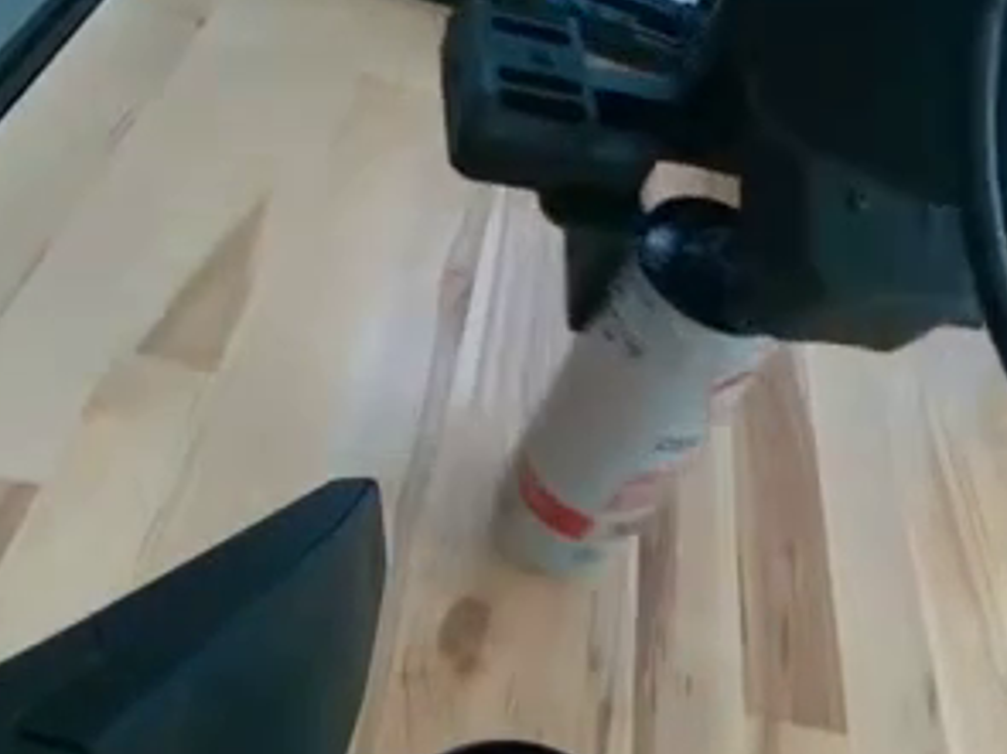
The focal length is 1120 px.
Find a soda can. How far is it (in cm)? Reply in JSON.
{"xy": [657, 370], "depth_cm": 33.9}
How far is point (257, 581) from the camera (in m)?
0.08
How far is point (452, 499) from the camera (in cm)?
44.1
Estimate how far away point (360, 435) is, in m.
0.45
